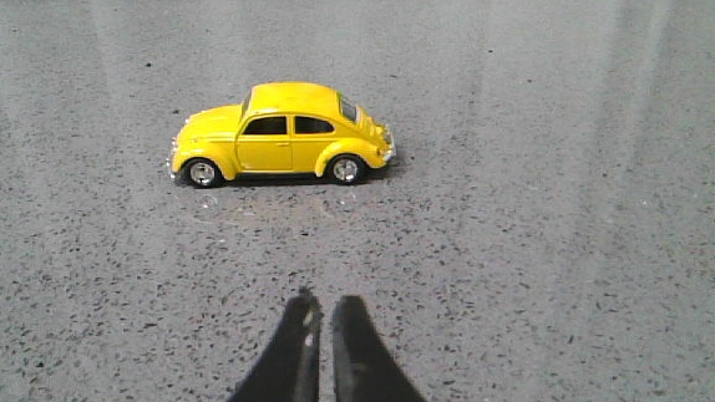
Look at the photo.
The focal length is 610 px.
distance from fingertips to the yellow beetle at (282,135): 174 millimeters
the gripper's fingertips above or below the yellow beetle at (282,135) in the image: below
